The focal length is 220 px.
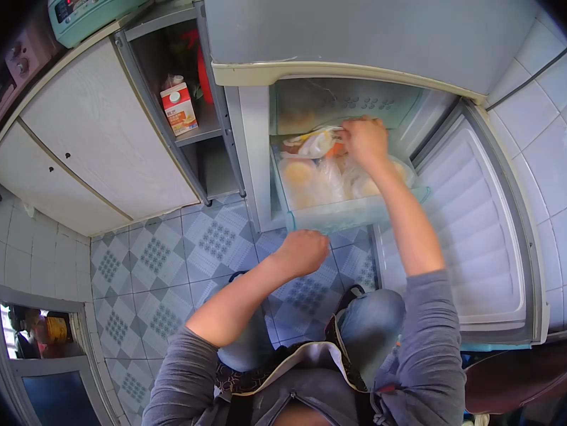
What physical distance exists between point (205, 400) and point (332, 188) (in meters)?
0.46

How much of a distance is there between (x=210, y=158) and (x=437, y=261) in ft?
2.95

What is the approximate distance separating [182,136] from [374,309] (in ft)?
2.09

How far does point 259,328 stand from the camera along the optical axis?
0.40 meters

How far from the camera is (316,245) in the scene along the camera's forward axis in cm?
35.6

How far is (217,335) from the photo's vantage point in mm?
291

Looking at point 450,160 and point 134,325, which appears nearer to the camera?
point 450,160

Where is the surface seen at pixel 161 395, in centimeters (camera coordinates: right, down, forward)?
(-15.8, 22.5, 16.8)

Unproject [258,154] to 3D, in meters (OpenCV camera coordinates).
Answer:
(-0.051, -0.119, 0.432)

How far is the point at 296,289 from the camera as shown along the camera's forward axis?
793 mm

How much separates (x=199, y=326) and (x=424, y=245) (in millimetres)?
374

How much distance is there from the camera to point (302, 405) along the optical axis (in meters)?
0.19

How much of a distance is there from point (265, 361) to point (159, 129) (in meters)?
0.61

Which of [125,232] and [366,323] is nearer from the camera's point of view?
[366,323]

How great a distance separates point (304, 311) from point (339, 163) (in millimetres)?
550

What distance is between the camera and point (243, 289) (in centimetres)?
31.7

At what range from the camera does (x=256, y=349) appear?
38.6cm

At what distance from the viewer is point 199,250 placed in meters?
0.82

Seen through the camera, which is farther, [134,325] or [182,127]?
[134,325]

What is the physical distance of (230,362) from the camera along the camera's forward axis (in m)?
0.36

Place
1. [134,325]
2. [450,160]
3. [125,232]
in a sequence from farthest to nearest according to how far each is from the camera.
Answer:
[125,232], [134,325], [450,160]

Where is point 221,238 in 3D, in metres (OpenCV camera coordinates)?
(-0.251, 0.100, 0.854)

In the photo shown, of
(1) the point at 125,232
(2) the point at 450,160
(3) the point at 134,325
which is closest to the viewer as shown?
(2) the point at 450,160
